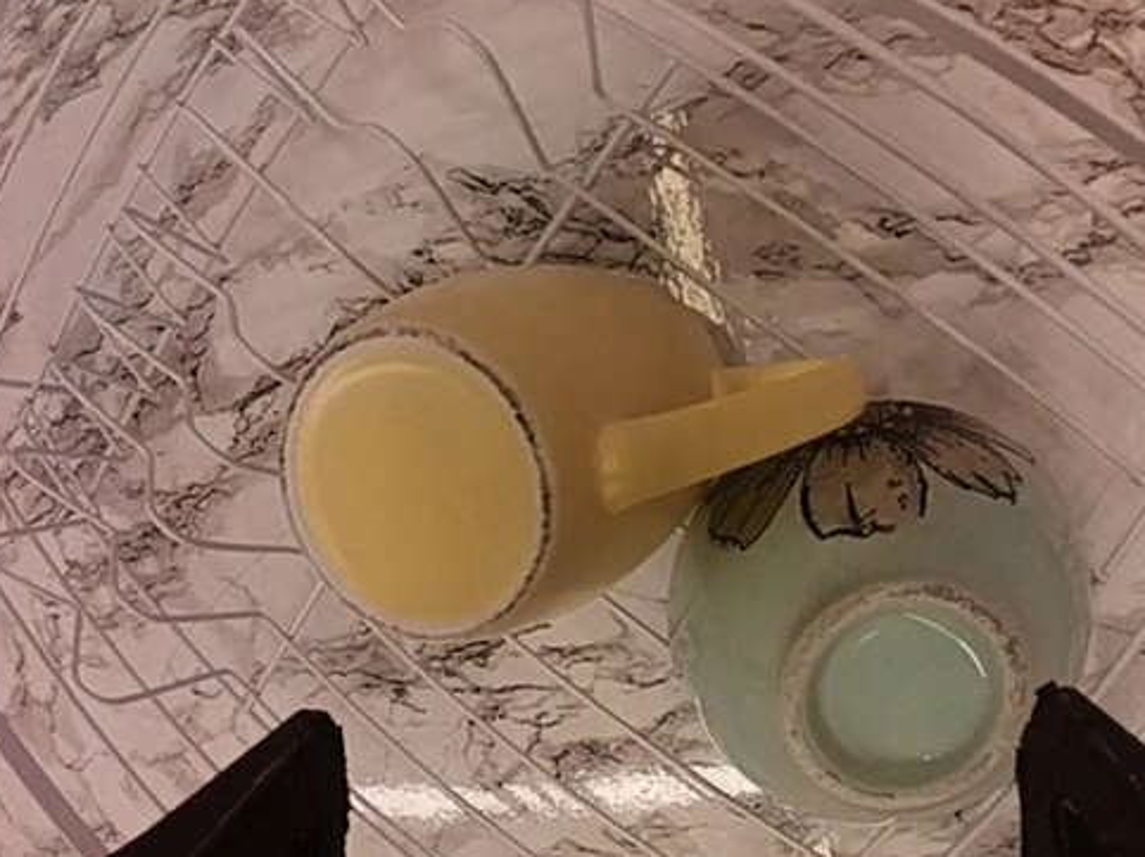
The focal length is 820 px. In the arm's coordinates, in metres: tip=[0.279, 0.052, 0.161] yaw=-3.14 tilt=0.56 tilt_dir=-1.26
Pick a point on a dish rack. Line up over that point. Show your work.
Dish rack: at (692, 98)
Spot straight below the gripper: (745, 607)
Gap right in the image: about -0.021 m
Gap up in the image: about 0.145 m
Image right, in the arm's axes = (cos(yaw), sin(yaw)) = (cos(-3.14), sin(-3.14)) = (-1.000, -0.002)
Image up, in the arm's axes = (-sin(yaw), cos(yaw)) = (0.002, -1.000)
Move = gap right * image right + gap up * image up = -0.021 * (-1.000, -0.002) + 0.145 * (0.002, -1.000) = (0.021, -0.145) m
Target = tip + move = (0.279, 0.052) + (0.021, -0.145) = (0.300, -0.093) m
Length of the move = sqrt(0.021^2 + (-0.145)^2) = 0.147 m
Already lined up (within 0.02 m)? 0.147 >= 0.02, so no
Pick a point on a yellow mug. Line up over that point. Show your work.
Yellow mug: at (511, 430)
Spot straight below the gripper: (745, 607)
Gap right in the image: about -0.031 m
Gap up in the image: about 0.042 m
Image right, in the arm's axes = (cos(yaw), sin(yaw)) = (cos(-3.14), sin(-3.14)) = (-1.000, -0.002)
Image up, in the arm's axes = (-sin(yaw), cos(yaw)) = (0.002, -1.000)
Move = gap right * image right + gap up * image up = -0.031 * (-1.000, -0.002) + 0.042 * (0.002, -1.000) = (0.031, -0.042) m
Target = tip + move = (0.279, 0.052) + (0.031, -0.042) = (0.310, 0.010) m
Length of the move = sqrt(0.031^2 + (-0.042)^2) = 0.052 m
Already lined up (within 0.02 m)? 0.052 >= 0.02, so no
